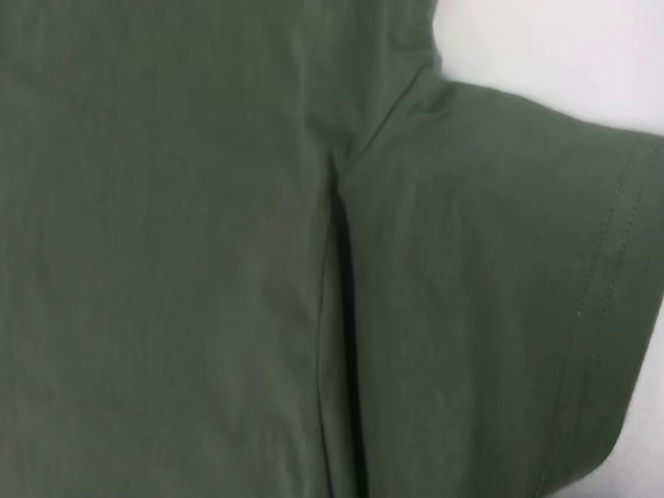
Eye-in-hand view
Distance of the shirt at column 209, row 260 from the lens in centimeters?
25.4cm
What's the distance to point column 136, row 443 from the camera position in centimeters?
26.3cm
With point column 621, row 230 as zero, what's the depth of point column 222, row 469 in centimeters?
5.2cm
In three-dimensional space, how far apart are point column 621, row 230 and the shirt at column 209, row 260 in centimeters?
15.2cm
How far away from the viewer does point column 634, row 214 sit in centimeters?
19.0cm
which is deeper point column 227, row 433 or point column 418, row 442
point column 227, row 433
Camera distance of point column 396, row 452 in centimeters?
21.1cm
